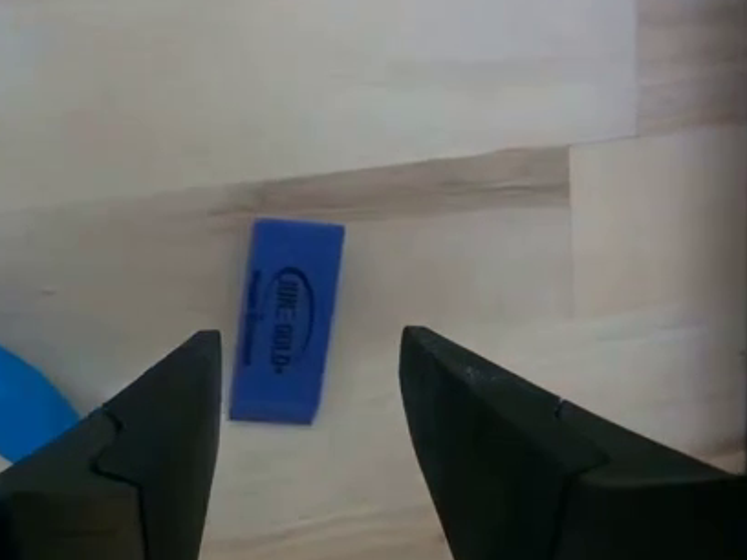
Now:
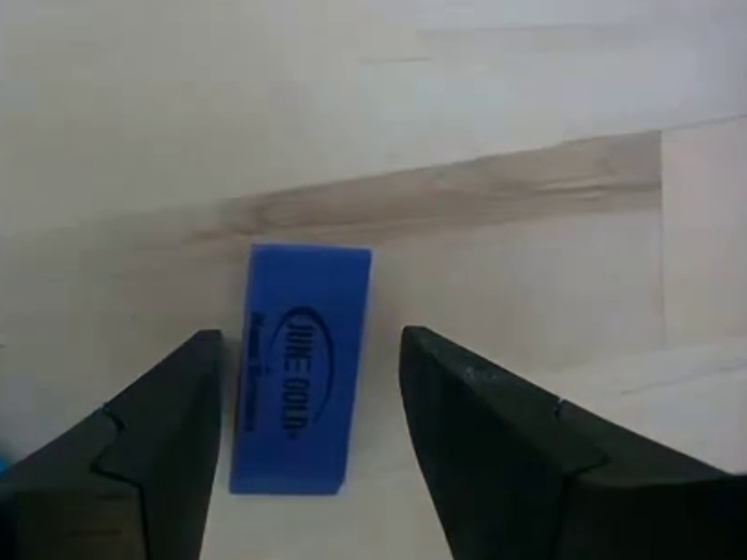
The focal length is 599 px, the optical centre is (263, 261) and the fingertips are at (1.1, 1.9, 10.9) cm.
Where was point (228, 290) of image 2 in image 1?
[233, 254]
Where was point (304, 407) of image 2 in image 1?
[289, 347]
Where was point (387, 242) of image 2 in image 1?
[356, 220]
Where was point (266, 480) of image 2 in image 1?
[258, 409]
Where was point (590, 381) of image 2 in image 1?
[511, 339]
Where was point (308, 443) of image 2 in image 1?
[291, 378]
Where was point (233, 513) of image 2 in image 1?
[230, 437]
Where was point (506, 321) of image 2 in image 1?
[447, 287]
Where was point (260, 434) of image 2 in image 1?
[255, 369]
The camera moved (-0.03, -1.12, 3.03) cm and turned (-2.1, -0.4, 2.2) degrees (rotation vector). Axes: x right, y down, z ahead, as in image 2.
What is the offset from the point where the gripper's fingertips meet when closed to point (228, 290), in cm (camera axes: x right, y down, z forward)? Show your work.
Match in image 1: (233, 254)
Lens distortion: small
With the camera's turn undone = (233, 254) rotated by (2.1, 0.4, -2.2) degrees = (236, 233)
Disparity in y = 233 - 290 = -57 px
Pixels from centre = 233 - 261 = -28 px
Depth = (focal length × move down - pixels from centre × move ahead) / disparity = (599 × (-1.12) - (-28) × 3.03) / (-57) = (-670.88 - (-84.84)) / (-57) = -586.04 / (-57) = 10.3 cm
Right of the camera = (x - centre x) × depth / focal length = (228 - 263) × 10.3 / 599 = -0.6 cm
Down from the camera = (y - centre y) × depth / focal length = (290 - 261) × 10.3 / 599 = 0.5 cm
Offset = (right, down, depth) - fingertips = (-0.6, 0.5, 10.3) - (1.1, 1.9, 10.9) = (-1.7, -1.4, -0.6) cm
Between the fingers? maybe
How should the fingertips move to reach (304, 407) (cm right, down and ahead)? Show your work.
Match in image 1: (289, 347)
Lens distortion: small
With the camera's turn undone = (289, 347) rotated by (2.1, 0.4, -2.2) degrees = (296, 324)
Disparity in y = 324 - 407 = -83 px
Pixels from centre = 324 - 261 = 63 px
Depth = (focal length × move down - pixels from centre × move ahead) / disparity = (599 × (-1.12) - 63 × 3.03) / (-83) = (-670.88 - 190.89) / (-83) = -861.77 / (-83) = 10.4 cm
Right of the camera = (x - centre x) × depth / focal length = (304 - 263) × 10.4 / 599 = 0.7 cm
Down from the camera = (y - centre y) × depth / focal length = (407 - 261) × 10.4 / 599 = 2.5 cm
Offset = (right, down, depth) - fingertips = (0.7, 2.5, 10.4) - (1.1, 1.9, 10.9) = (-0.4, 0.6, -0.5) cm
Between the fingers? yes
